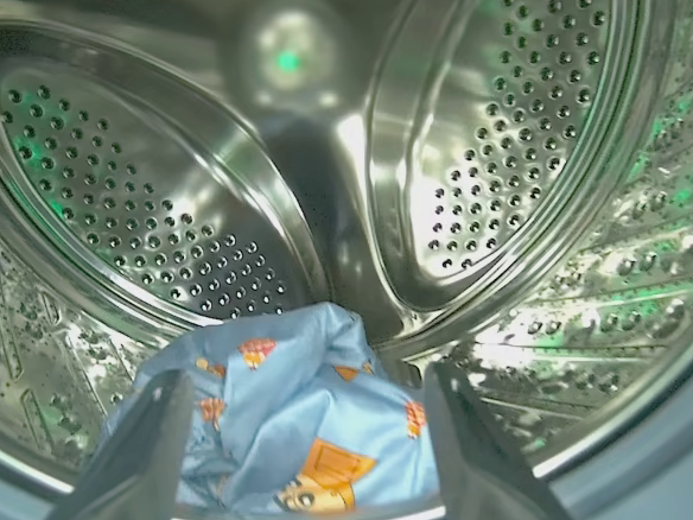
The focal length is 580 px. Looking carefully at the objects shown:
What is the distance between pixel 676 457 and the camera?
0.18 m

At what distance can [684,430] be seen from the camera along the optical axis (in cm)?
17.8

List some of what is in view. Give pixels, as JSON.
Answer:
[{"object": "drum", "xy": [137, 223]}]

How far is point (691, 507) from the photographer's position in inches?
6.44

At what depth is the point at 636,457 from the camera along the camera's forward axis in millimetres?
187

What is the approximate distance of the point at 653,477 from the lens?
7.14 inches
